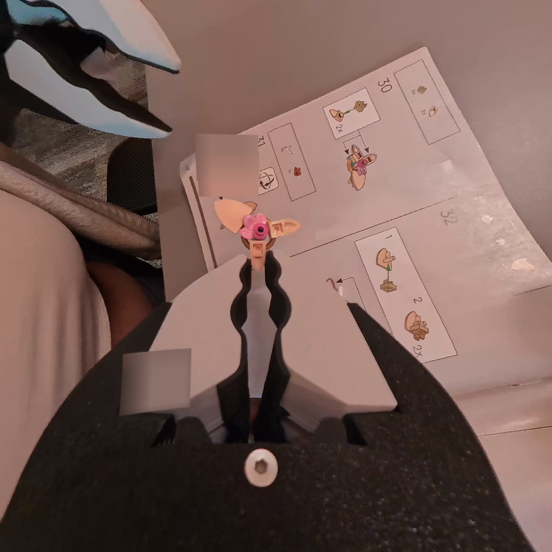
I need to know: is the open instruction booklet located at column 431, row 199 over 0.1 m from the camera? yes
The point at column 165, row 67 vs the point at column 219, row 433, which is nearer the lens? the point at column 165, row 67
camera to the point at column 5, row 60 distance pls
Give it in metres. 0.143 m
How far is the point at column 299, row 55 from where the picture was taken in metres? 0.200 m
